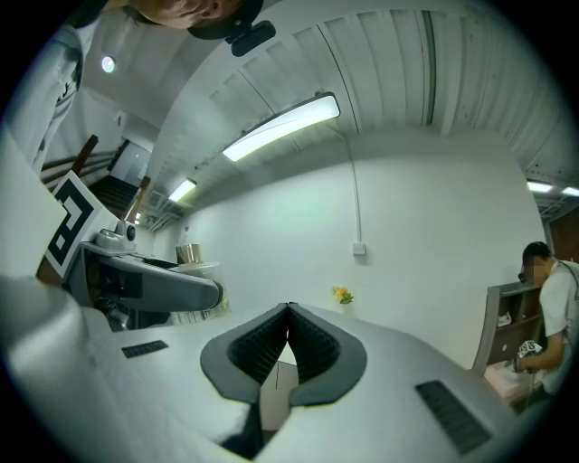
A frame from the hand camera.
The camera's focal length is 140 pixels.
How far away from the viewer does the spot at pixel (328, 296) sit?
about 94.2 centimetres
i need the depth for the spot at pixel (328, 114)
about 80.6 centimetres
What distance is the spot at pixel (240, 184) from the camera at?
about 202.0 centimetres
